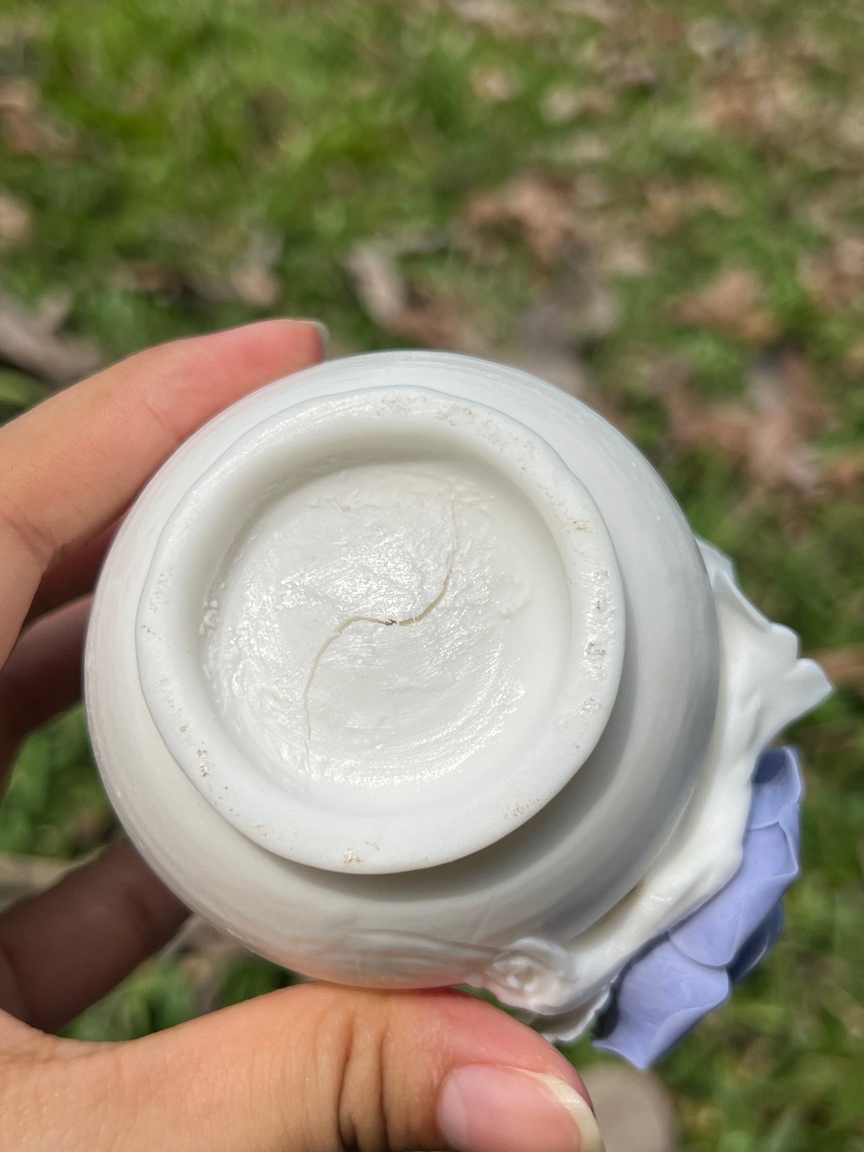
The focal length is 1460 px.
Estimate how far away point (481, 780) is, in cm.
16.0
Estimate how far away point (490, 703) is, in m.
0.166
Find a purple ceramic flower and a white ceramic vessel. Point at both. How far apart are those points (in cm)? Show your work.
Purple ceramic flower: at (714, 930), depth ~ 17.7 cm
White ceramic vessel: at (432, 687), depth ~ 16.6 cm
Offset in the image plane ~ 4.6 cm
Depth offset = 17.7 - 16.6 = 1.1 cm
Total distance = sqrt(offset in the image plane**2 + depth offset**2) = sqrt(4.6**2 + 1.1**2) = 4.7 cm
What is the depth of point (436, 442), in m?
0.168
